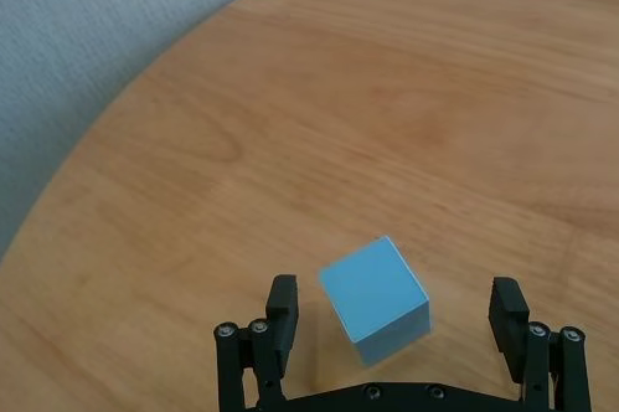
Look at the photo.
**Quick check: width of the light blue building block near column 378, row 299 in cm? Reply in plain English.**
3.0 cm wide.

